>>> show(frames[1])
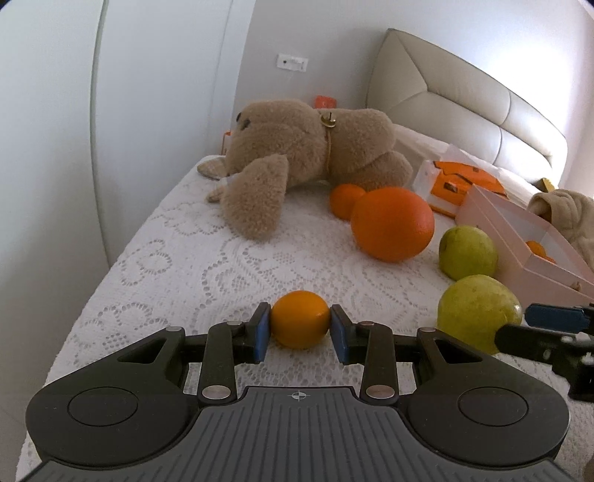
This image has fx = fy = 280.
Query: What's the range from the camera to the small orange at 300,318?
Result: 13.2 centimeters
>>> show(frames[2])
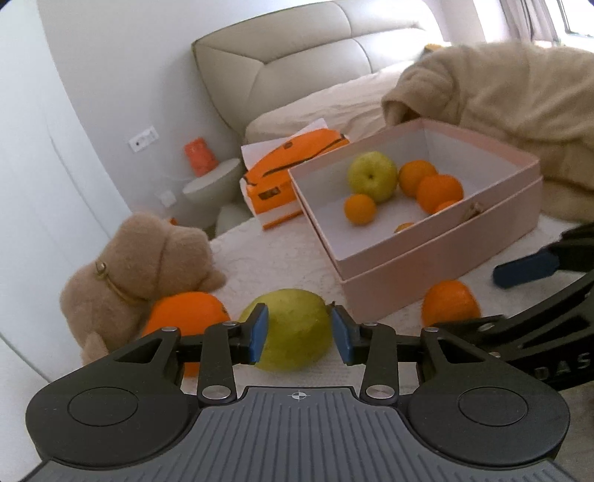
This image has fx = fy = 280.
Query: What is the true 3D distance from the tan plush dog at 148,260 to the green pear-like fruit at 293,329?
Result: 19.0 centimeters
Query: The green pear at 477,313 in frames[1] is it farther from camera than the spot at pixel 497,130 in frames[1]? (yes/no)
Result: no
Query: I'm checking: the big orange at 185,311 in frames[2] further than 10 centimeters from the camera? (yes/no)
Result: yes
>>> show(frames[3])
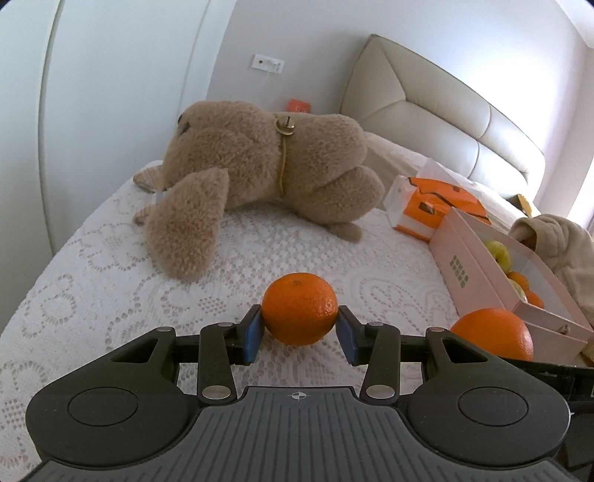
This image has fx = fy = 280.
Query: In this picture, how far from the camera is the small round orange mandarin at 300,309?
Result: 12.6 centimeters
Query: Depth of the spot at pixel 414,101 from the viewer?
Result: 128.9 centimeters
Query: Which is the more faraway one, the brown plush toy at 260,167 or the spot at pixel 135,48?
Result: the spot at pixel 135,48
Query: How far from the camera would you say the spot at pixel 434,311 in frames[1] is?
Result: 20.4 centimeters
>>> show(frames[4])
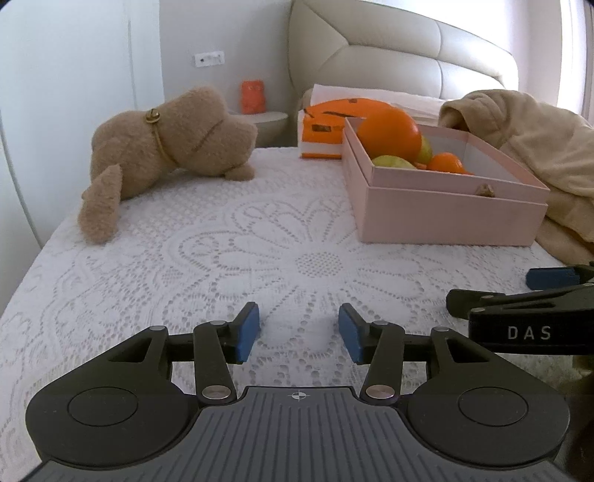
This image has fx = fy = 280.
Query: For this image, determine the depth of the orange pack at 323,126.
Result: 35.5 centimeters
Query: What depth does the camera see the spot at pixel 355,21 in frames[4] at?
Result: 110.4 centimeters
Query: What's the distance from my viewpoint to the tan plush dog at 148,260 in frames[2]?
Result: 26.0 centimeters
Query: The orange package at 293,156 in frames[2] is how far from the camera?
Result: 33.8 centimeters
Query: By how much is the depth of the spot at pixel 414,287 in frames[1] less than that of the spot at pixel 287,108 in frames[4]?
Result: 126.8 centimeters
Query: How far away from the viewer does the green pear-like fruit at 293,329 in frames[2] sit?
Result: 15.2 centimeters
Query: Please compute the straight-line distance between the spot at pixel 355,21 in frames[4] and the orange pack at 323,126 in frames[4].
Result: 130.5 centimeters
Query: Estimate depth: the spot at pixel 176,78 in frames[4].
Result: 127.4 centimeters
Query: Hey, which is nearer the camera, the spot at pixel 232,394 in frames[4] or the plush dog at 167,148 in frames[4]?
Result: the spot at pixel 232,394 in frames[4]
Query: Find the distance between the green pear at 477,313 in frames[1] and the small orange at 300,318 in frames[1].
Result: 10.6 centimeters
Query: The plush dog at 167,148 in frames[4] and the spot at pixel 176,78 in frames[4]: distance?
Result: 141.0 centimeters
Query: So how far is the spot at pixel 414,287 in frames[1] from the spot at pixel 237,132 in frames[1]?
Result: 23.8 centimeters
